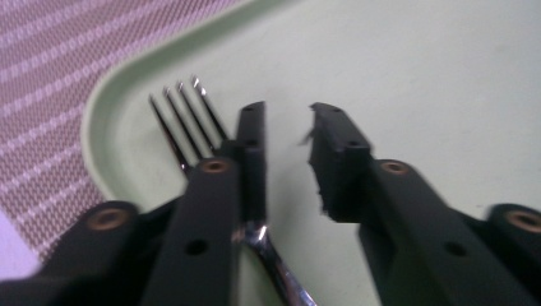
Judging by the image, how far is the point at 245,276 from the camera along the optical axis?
0.10 meters

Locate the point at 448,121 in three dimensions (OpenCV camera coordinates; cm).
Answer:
(8.7, -1.5, 13.5)

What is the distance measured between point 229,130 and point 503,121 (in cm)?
14.1

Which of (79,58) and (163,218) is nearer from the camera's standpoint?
(163,218)

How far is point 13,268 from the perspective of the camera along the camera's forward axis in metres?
0.09

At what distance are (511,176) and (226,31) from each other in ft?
0.51

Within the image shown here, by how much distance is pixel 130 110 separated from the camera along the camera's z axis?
0.10m

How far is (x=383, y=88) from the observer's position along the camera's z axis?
0.13 meters

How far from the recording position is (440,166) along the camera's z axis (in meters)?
0.13

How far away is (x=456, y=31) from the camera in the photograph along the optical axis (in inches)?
5.62

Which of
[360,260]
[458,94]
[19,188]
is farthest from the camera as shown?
[458,94]

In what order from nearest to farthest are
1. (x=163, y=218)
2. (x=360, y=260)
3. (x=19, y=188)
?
(x=163, y=218) → (x=19, y=188) → (x=360, y=260)

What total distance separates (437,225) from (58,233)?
118 millimetres

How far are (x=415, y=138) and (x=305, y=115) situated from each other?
0.180ft

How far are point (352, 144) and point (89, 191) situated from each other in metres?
0.09

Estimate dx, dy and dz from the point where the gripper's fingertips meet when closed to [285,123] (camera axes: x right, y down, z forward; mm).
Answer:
(1, -8, 9)

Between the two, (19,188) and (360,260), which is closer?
(19,188)

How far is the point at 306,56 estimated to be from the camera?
0.402ft

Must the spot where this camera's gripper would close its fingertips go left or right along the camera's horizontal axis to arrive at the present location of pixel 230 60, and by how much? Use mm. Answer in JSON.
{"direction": "left", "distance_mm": 21}

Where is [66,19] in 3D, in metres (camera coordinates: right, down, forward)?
(-0.078, -0.051, 0.106)

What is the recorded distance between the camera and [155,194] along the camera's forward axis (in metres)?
0.10

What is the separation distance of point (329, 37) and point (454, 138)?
0.08 metres

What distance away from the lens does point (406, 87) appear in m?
0.13

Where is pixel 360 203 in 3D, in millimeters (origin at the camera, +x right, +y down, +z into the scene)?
(27, 15, 84)

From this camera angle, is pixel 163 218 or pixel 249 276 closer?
pixel 163 218

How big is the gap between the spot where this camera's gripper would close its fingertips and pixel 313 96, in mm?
28

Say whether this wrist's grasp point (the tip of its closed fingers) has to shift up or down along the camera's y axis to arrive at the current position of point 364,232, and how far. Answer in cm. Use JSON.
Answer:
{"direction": "down", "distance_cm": 2.9}
